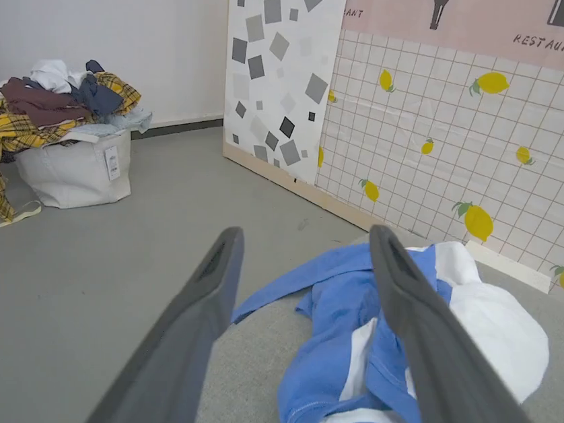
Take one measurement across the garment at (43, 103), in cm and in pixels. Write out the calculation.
Real span: about 10.8 cm
Edge pixels: (37, 125), (48, 90)
Span in the image = sqrt((48 - 37)^2 + (125 - 90)^2) = 37 px
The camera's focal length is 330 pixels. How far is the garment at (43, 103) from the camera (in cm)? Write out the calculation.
Distance from the camera = focal length * real span / span in the image = 330 * 10.8 / 37 = 96.3 cm
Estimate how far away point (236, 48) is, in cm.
134.9
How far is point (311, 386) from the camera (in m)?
0.26
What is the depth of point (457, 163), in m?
0.94
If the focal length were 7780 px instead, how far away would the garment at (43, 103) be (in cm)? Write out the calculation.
Distance from the camera = focal length * real span / span in the image = 7780 * 10.8 / 37 = 2270.9 cm
